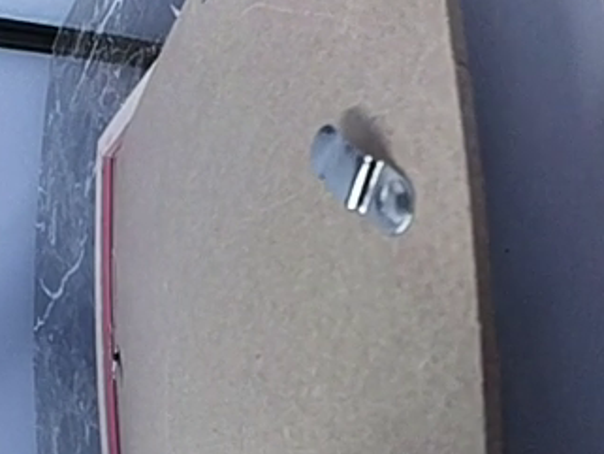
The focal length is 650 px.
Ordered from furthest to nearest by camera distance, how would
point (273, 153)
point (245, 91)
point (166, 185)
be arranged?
point (166, 185) → point (245, 91) → point (273, 153)

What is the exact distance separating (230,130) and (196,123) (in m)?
0.04

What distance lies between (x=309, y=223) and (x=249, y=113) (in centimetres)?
5.5

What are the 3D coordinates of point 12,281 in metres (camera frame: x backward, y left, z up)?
(-0.737, 0.356, -0.061)

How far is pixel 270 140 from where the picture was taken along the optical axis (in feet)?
0.52

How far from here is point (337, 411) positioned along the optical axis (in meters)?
0.11

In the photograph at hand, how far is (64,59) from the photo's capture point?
26.14 inches

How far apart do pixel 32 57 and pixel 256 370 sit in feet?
2.54

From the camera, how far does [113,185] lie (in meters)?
0.41

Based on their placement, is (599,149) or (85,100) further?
(85,100)

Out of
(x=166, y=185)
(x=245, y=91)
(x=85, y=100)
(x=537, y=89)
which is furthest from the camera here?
(x=85, y=100)

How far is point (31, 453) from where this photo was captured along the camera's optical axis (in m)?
0.71

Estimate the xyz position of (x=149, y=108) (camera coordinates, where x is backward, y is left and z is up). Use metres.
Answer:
(-0.322, 0.078, 0.061)

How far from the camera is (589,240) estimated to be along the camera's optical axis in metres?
0.11

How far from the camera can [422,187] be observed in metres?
0.10

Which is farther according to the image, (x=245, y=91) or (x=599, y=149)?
(x=245, y=91)

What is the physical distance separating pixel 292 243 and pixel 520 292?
0.05 m

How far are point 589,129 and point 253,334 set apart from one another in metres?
0.09

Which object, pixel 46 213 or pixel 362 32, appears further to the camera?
pixel 46 213

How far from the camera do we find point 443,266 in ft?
0.29

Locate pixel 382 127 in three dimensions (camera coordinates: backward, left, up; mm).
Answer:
(-108, -14, 17)

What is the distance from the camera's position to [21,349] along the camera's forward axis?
72.9 centimetres

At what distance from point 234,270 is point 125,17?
12.73 inches
